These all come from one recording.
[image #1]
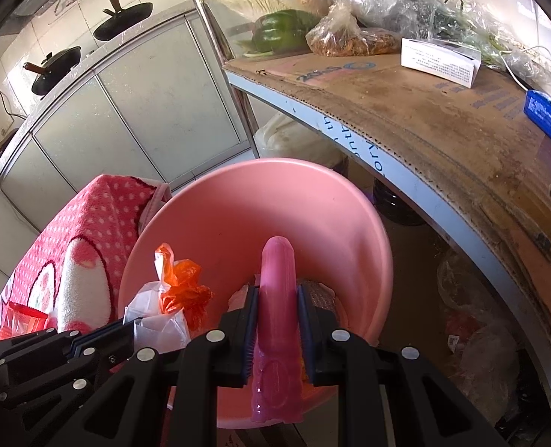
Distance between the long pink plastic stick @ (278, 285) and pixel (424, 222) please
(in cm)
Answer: 48.4 cm
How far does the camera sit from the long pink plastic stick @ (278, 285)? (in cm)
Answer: 11.4 cm
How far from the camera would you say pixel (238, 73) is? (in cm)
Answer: 29.8 cm
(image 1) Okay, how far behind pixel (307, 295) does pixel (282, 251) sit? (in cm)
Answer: 2.6 cm
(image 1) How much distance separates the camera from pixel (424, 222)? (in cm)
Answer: 45.4 cm
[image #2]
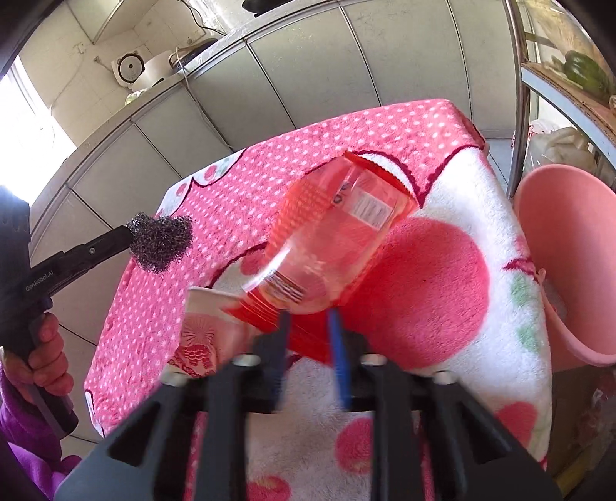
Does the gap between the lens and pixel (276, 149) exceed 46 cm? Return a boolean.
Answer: False
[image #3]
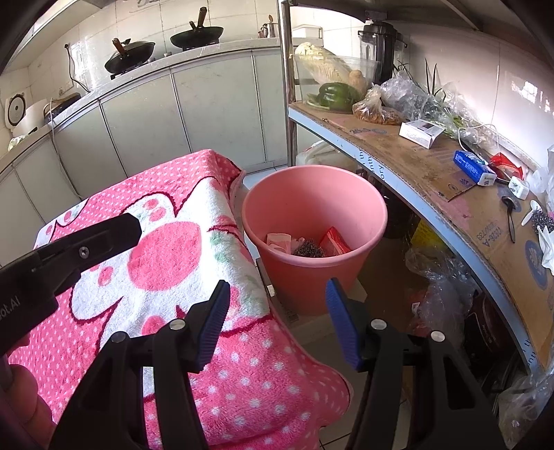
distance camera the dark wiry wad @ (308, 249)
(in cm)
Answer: 40.6 cm
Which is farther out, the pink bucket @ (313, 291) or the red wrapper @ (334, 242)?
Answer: The red wrapper
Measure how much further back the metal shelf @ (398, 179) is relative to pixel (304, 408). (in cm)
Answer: 16.7 cm
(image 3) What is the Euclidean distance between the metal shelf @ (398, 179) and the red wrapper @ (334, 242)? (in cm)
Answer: 19.1 cm
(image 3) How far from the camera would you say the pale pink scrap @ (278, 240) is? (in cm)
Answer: 39.7 cm
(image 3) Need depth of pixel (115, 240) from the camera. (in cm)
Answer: 8.1 cm
